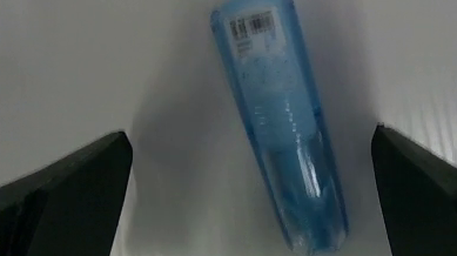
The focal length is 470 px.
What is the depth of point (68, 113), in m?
0.158
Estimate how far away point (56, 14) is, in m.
0.158
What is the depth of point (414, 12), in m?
0.150
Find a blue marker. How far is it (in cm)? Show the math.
Position in the image: (280, 134)
Endpoints: (247, 132), (321, 111)
Apparent size = sqrt((321 - 247)**2 + (132 - 111)**2) = 77 px
Real size ~ 2.4 cm
Distance = focal length * real size / apparent size = 470 * 2.4 / 77 = 14.6 cm
